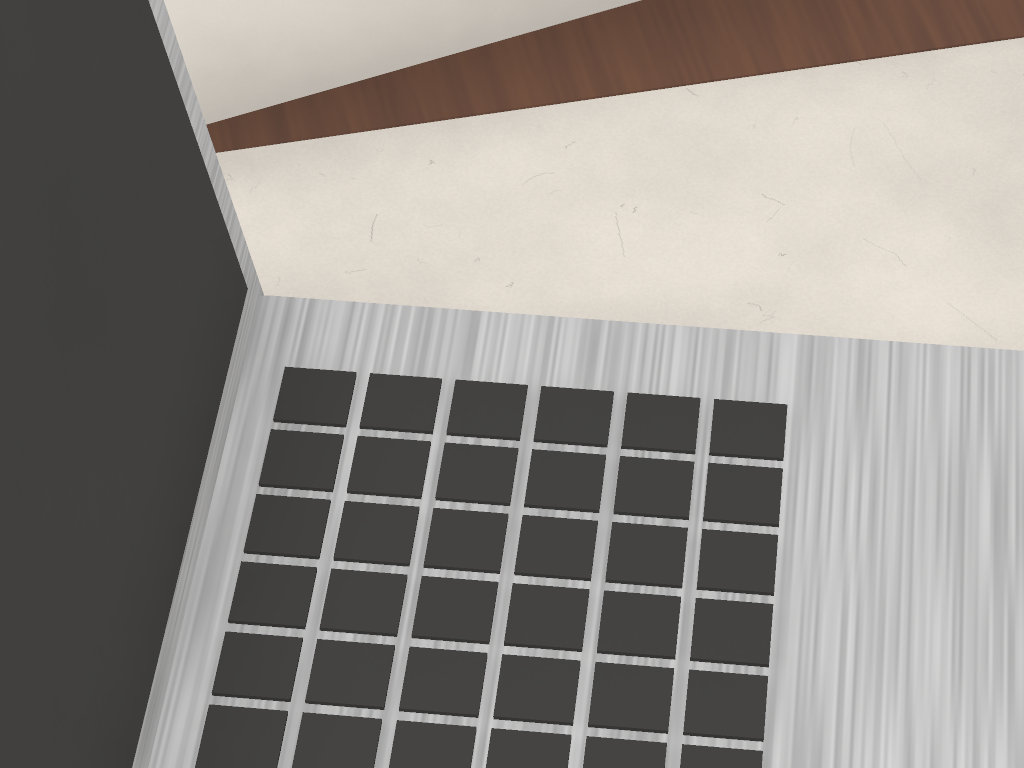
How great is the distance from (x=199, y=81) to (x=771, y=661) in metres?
0.219

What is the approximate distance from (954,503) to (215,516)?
0.157 meters

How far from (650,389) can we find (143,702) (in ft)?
0.460

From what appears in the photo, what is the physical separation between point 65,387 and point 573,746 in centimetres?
12.5

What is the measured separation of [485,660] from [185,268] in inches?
4.11

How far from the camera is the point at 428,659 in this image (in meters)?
0.645

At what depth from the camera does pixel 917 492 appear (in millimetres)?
677

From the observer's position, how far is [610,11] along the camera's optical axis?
0.806 metres

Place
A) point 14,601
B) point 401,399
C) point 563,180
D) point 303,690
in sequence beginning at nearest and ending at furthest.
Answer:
point 14,601 < point 303,690 < point 401,399 < point 563,180

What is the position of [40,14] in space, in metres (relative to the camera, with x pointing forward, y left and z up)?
(0.590, 0.087, 0.069)

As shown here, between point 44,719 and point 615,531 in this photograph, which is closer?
point 44,719

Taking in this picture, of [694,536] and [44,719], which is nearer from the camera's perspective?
[44,719]

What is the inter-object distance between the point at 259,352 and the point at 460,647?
96mm

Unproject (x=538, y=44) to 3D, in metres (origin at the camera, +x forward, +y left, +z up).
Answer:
(0.797, -0.007, 0.085)

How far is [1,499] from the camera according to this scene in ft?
1.830

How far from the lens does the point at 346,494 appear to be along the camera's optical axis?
2.222 ft

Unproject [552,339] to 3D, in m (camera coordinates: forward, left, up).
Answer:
(0.709, -0.009, 0.010)

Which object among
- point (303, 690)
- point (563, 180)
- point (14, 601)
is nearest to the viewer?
point (14, 601)

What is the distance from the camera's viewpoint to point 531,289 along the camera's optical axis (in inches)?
29.03

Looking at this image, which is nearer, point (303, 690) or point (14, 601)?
point (14, 601)

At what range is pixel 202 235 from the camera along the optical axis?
67.9cm

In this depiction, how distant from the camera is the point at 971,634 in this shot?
649 mm

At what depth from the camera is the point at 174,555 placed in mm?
649
